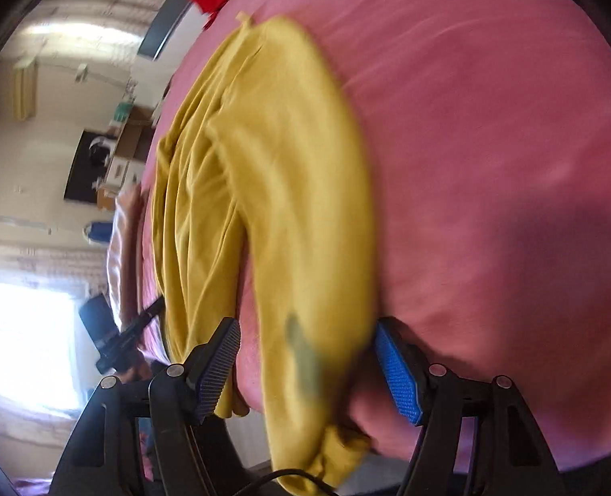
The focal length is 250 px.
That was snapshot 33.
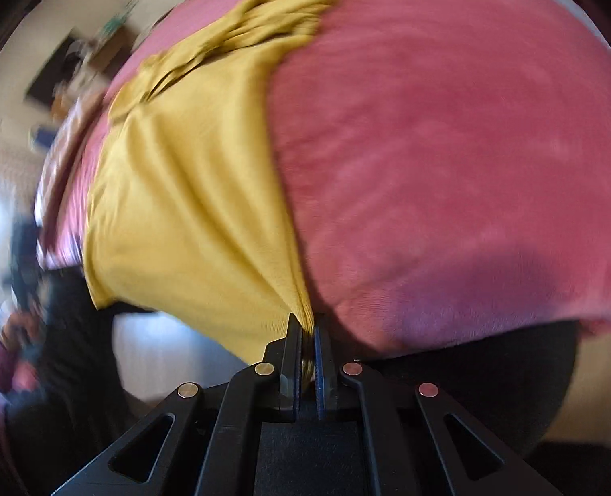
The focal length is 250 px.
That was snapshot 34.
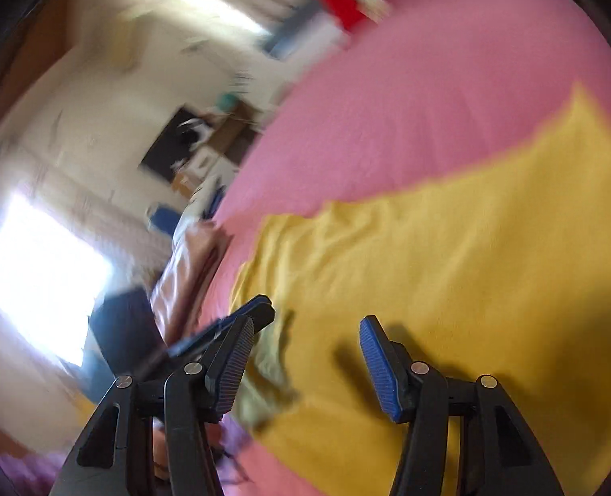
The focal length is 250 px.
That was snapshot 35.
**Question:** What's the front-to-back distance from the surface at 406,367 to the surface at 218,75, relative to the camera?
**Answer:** 1676 millimeters

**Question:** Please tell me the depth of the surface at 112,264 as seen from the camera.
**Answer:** 1553 millimeters

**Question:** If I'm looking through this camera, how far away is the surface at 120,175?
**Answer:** 1735 millimeters

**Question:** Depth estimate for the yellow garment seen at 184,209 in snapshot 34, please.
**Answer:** 131 millimeters

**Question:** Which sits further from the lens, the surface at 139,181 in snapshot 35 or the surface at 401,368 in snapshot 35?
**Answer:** the surface at 139,181 in snapshot 35

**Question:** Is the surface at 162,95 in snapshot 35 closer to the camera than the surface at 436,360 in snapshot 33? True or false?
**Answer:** false

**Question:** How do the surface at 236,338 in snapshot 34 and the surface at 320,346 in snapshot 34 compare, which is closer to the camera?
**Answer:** the surface at 320,346 in snapshot 34

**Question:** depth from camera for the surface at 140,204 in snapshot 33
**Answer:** 491 millimeters

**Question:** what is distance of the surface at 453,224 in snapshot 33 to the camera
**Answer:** 88 millimeters

